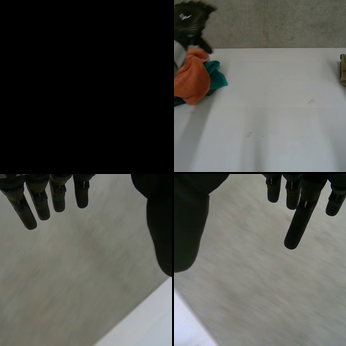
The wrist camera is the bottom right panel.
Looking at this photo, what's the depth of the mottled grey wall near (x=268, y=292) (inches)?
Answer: 23.1
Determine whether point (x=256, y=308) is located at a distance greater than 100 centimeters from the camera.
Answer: no
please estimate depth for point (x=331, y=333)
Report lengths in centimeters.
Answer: 56.7
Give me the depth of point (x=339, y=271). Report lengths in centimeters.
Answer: 59.9
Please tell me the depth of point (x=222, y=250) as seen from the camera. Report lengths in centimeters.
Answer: 60.7
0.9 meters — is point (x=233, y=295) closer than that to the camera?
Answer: yes
